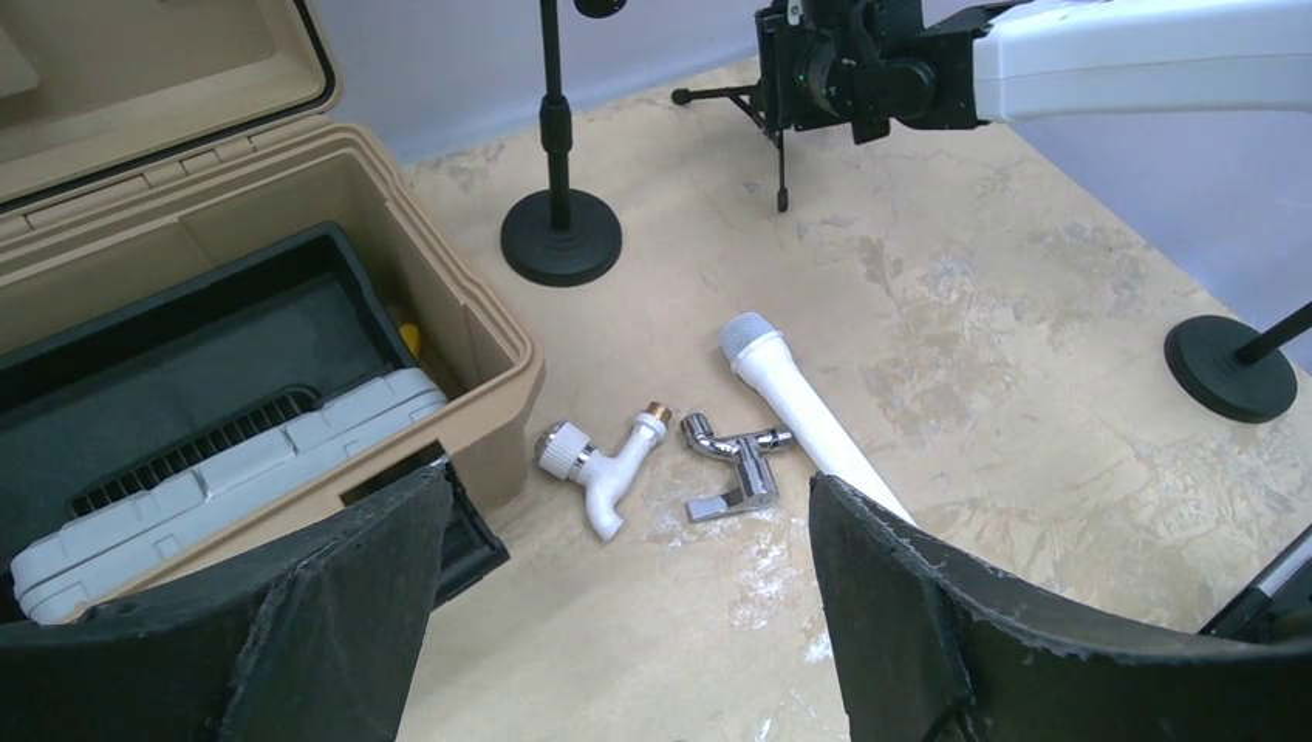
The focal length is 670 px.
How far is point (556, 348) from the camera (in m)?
0.56
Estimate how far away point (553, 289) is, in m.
0.59
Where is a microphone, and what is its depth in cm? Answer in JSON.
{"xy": [754, 347], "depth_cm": 51.9}
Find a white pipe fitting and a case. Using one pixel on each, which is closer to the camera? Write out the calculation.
White pipe fitting: at (567, 455), depth: about 47.2 cm
Case: at (180, 158), depth: about 38.4 cm
Comparison: 38.4 < 47.2
Closer: case
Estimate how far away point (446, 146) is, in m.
0.67
